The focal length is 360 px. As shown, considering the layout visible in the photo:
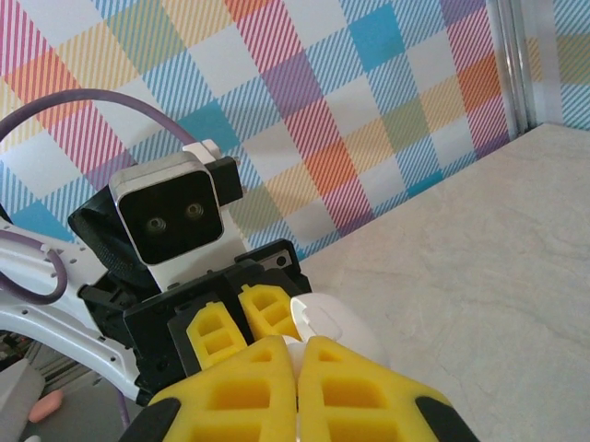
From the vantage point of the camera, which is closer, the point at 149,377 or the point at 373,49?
the point at 149,377

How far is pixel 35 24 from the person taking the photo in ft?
1.71

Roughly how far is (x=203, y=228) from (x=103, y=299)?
18.4cm

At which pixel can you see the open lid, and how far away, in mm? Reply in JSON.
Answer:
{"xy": [333, 325], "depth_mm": 107}

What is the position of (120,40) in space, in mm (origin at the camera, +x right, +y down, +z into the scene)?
(-263, -280, 554)

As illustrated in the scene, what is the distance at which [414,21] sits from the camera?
648 mm

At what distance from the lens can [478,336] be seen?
430 mm

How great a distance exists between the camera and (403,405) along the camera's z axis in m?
0.06

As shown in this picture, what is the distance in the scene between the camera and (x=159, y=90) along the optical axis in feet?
1.95

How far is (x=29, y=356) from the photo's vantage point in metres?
0.88

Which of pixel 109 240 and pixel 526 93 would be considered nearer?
pixel 109 240

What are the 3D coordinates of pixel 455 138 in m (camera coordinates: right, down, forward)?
(0.351, -0.178, 0.766)

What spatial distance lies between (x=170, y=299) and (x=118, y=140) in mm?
523

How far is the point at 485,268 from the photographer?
504 mm

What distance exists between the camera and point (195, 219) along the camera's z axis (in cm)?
16.8

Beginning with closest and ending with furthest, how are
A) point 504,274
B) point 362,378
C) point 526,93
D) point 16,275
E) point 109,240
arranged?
point 362,378 < point 109,240 < point 16,275 < point 504,274 < point 526,93

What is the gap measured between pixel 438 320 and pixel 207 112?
0.49m

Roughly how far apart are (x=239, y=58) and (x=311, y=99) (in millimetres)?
145
